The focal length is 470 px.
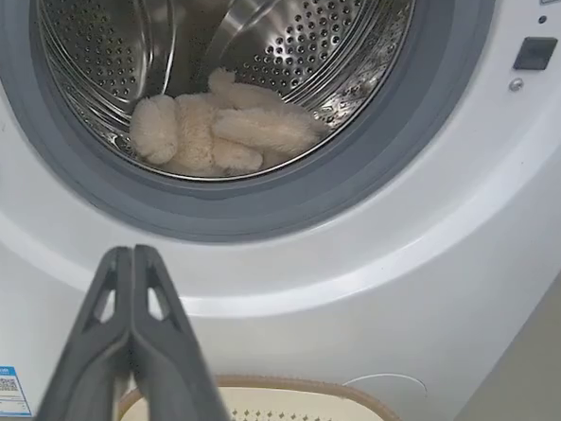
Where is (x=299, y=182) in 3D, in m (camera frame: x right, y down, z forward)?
(0.015, -0.026, 0.449)

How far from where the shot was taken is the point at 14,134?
13.02 inches

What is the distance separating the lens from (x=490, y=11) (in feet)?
1.15

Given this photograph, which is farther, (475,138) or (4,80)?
(475,138)

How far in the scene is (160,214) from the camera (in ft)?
1.31

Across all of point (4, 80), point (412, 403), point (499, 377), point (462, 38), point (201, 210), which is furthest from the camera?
point (499, 377)

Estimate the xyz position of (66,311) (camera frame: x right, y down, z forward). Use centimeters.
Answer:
(-20.9, 10.2, 42.1)

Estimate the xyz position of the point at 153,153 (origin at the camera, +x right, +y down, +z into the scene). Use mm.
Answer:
(-136, -62, 490)

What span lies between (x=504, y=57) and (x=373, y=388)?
36.3 cm

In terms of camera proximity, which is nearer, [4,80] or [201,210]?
[4,80]

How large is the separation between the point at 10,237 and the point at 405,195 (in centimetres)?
34.4

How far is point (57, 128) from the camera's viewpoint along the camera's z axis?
33.4 cm

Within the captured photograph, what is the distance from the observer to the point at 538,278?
0.48m

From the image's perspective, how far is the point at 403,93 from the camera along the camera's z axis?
0.40 meters

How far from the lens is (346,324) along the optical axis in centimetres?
48.4

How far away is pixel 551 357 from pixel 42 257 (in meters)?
0.76

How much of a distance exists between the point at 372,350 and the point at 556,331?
1.541ft

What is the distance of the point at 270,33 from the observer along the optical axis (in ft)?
2.25

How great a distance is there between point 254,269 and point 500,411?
46.0 cm

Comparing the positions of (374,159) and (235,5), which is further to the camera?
(235,5)

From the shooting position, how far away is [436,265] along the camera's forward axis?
45.1 centimetres

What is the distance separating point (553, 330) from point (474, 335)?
40.3cm

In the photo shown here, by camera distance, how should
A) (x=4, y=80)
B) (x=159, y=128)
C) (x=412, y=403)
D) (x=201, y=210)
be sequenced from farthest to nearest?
(x=412, y=403) > (x=159, y=128) > (x=201, y=210) > (x=4, y=80)
